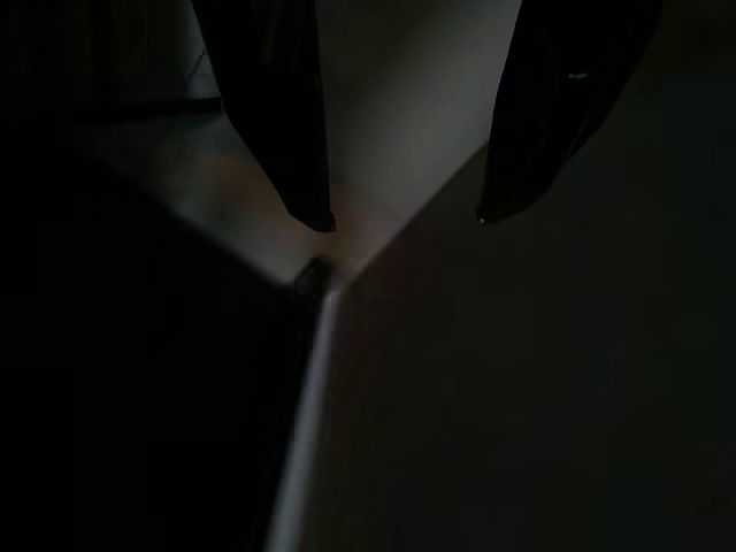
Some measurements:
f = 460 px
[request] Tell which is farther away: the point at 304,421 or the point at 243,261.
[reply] The point at 243,261
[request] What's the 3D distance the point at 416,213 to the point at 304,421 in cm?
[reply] 38.8 cm
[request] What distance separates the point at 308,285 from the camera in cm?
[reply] 83.7 cm
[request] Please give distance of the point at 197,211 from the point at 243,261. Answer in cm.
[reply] 12.0 cm
